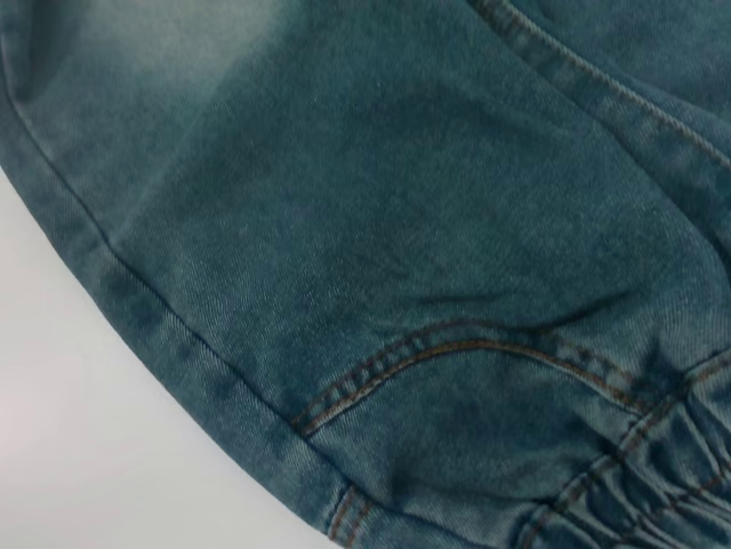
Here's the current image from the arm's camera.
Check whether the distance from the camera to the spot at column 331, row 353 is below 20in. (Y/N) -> Y
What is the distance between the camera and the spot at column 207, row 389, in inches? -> 10.0in
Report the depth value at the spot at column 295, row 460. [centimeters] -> 23.8cm
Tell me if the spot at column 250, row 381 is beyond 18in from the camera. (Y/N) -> N
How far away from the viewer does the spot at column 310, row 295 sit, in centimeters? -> 25.6cm
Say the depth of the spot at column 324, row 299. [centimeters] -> 25.5cm
